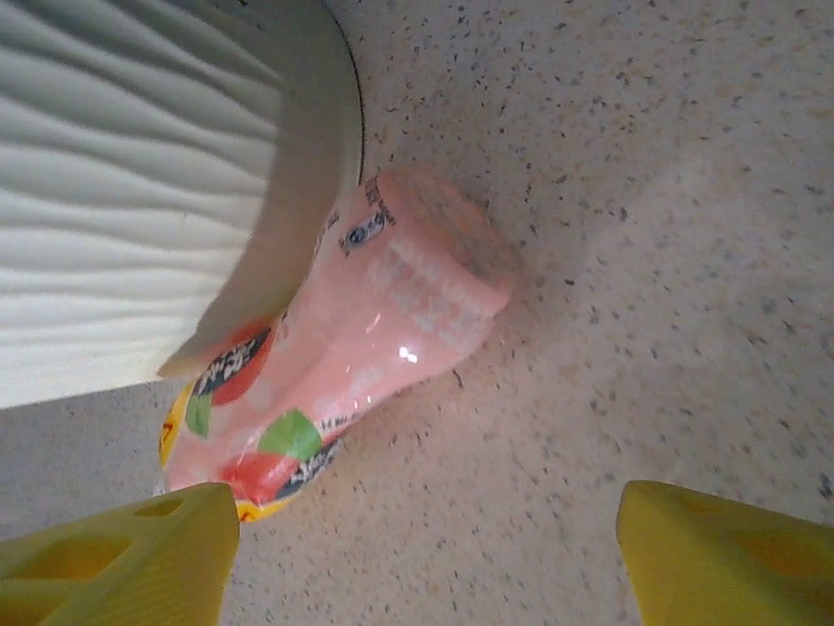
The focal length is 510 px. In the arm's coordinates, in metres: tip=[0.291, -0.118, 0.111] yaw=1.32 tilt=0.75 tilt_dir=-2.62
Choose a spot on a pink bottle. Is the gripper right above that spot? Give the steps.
Pink bottle: at (400, 296)
Spot straight below the gripper: (584, 429)
Offset right in the picture ≈ -0.033 m
Offset up in the picture ≈ 0.043 m
Picture right, in the arm's axes = (cos(yaw), sin(yaw)) = (cos(1.32), sin(1.32)) = (0.248, 0.969)
Picture up, in the arm's axes = (-sin(yaw), cos(yaw)) = (-0.969, 0.248)
Move = offset right * picture right + offset up * picture up = -0.033 * (0.248, 0.969) + 0.043 * (-0.969, 0.248) = (-0.050, -0.021) m
Goal = tip + move = (0.291, -0.118) + (-0.050, -0.021) = (0.241, -0.139) m
Length of the move = sqrt((-0.050)^2 + (-0.021)^2) = 0.054 m
Lined up (within 0.02 m)? 0.054 >= 0.02, so no
